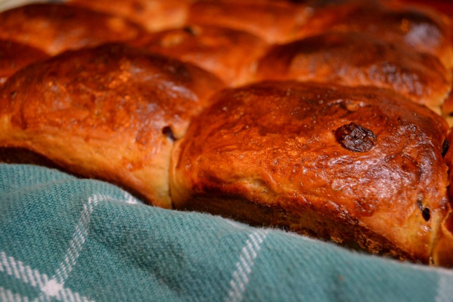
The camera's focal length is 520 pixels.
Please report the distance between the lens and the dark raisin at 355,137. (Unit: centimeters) The depth is 13.8 cm.
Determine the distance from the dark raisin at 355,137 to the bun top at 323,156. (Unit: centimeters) Looks like 1.0 cm.
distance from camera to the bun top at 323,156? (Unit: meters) Its depth is about 0.137 m.
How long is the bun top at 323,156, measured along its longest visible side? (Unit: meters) Approximately 0.071 m.
